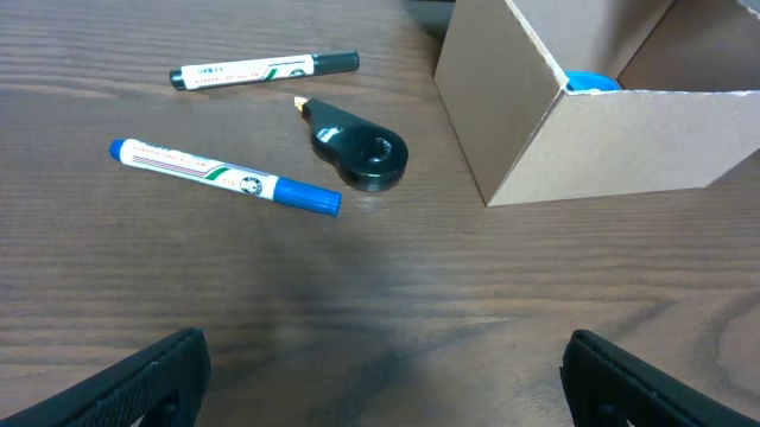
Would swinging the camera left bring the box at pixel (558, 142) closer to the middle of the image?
no
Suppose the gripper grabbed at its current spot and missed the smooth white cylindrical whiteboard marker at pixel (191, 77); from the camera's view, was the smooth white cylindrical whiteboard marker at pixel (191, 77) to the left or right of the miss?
left
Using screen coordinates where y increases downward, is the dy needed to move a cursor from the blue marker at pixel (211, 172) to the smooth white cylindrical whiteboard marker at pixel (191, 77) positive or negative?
negative
